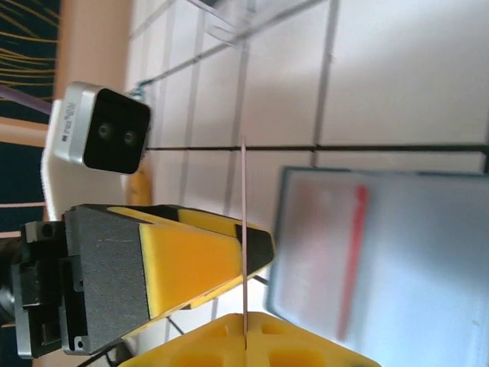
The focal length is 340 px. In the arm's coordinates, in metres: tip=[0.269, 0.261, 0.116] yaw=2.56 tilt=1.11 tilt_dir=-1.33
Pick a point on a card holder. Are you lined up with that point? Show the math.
Card holder: pixel (394, 290)
Where the gripper would land, going straight down: (423, 308)
Gap right in the picture: about -0.014 m
Gap up in the picture: about 0.007 m
Picture right, in the arm's axes = (cos(yaw), sin(yaw)) = (cos(2.56), sin(2.56)) = (-0.836, 0.549)
Picture up, in the arm's axes = (-sin(yaw), cos(yaw)) = (-0.549, -0.836)
Move = gap right * picture right + gap up * picture up = -0.014 * (-0.836, 0.549) + 0.007 * (-0.549, -0.836) = (0.008, -0.014) m
Target = tip + move = (0.269, 0.261) + (0.008, -0.014) = (0.277, 0.247) m
Distance to move = sqrt(0.008^2 + (-0.014)^2) = 0.016 m
Lined up (within 0.02 m)? 0.016 < 0.02, so yes
